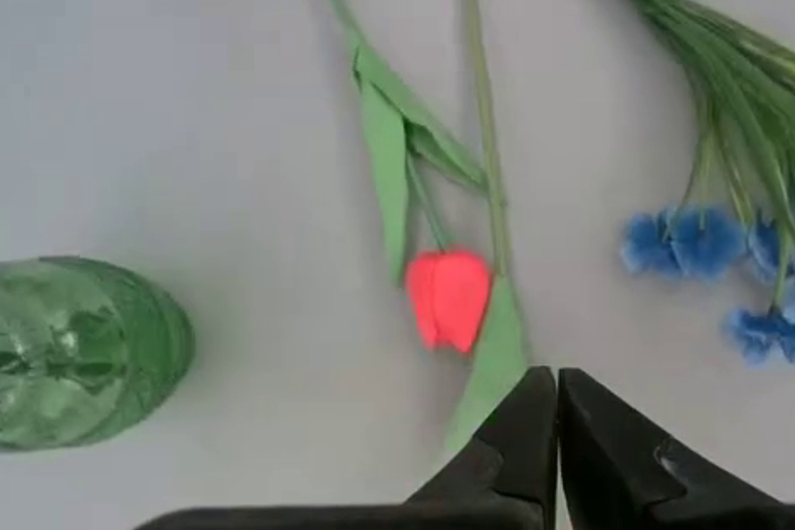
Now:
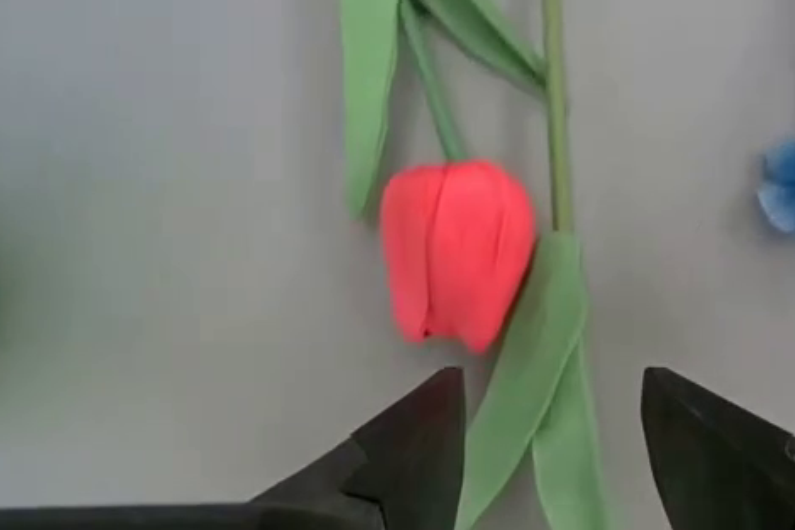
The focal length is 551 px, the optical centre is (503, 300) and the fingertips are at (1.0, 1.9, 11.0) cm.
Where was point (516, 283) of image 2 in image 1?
[480, 313]
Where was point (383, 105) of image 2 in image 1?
[404, 222]
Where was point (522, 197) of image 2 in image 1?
[480, 266]
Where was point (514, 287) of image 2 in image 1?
[480, 316]
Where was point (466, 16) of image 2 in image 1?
[442, 158]
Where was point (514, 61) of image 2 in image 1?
[469, 180]
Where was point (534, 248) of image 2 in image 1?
[490, 290]
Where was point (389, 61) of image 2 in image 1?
[404, 196]
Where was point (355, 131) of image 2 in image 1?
[389, 237]
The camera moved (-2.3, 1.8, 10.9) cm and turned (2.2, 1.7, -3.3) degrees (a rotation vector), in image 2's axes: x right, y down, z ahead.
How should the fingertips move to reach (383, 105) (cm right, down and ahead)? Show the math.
Same point in image 1: (404, 222)
Lens distortion: small
Without the rotation = (404, 222) rotated by (-2.2, -1.7, 3.3) degrees = (392, 237)
Parallax in y = 237 - 105 = 132 px
Pixels from centre = 237 - 300 = -63 px
Depth = (focal length · move down - pixels from centre · move ahead) / parallax = (551 · 1.8 - (-63) · 10.9) / 132 = (991.8 - (-686.7)) / 132 = 1678.5 / 132 = 12.7 cm
Right of the camera = (x - centre x) · depth / focal length = (383 - 503) · 12.7 / 551 = -2.8 cm
Down from the camera = (y - centre y) · depth / focal length = (105 - 300) · 12.7 / 551 = -4.5 cm
Offset = (right, down, depth) - fingertips = (-2.8, -4.5, 12.7) - (1.0, 1.9, 11.0) = (-3.8, -6.4, 1.7) cm
Is that point where the fingertips would close? no
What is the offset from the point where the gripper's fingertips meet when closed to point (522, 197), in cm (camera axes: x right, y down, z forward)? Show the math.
Same point in image 1: (480, 266)
Lens distortion: small
Without the rotation = (480, 266) rotated by (-2.2, -1.7, 3.3) degrees = (465, 285)
Parallax in y = 285 - 197 = 88 px
Pixels from centre = 285 - 300 = -15 px
Depth = (focal length · move down - pixels from centre · move ahead) / parallax = (551 · 1.8 - (-15) · 10.9) / 88 = (991.8 - (-163.5)) / 88 = 1155.3 / 88 = 13.1 cm
Right of the camera = (x - centre x) · depth / focal length = (522 - 503) · 13.1 / 551 = 0.5 cm
Down from the camera = (y - centre y) · depth / focal length = (197 - 300) · 13.1 / 551 = -2.4 cm
Offset = (right, down, depth) - fingertips = (0.5, -2.4, 13.1) - (1.0, 1.9, 11.0) = (-0.5, -4.3, 2.1) cm
Is that point where the fingertips would close? no
